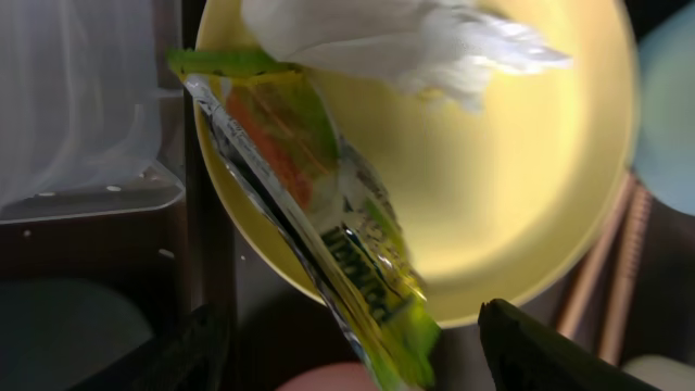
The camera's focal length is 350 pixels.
The lateral shift required before the jaws line up with the green-yellow wrapper located at (321, 200) is one centimetre left.
The fingertips would draw level with the green-yellow wrapper located at (321, 200) after a forward move of five centimetres.
The distance separating the plate located at (503, 177) from the fingertips is eleven centimetres.
